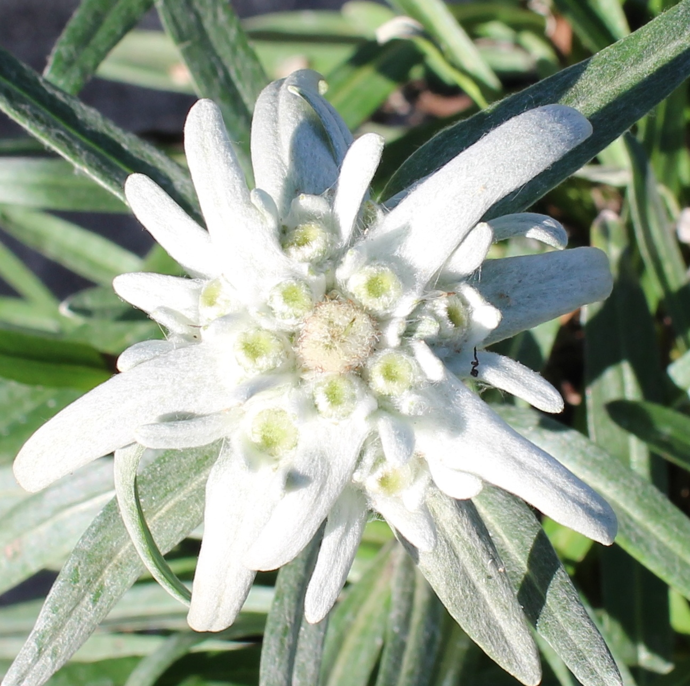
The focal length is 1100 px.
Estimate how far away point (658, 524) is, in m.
0.13
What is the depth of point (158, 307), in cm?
10.9
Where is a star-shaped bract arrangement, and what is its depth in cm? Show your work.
Pixel: (337, 343)
Opposite edges: (27, 488), (590, 132)
Span in the image = √((590 − 27)² + (488 − 132)²) = 666 px
Physical span ≈ 6.3 cm
Distance from the camera = focal length × physical span / span in the image = 1100 × 6.3 / 666 = 10.4 cm
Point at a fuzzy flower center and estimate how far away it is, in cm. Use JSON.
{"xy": [337, 337], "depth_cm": 10.1}
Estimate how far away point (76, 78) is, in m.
0.15
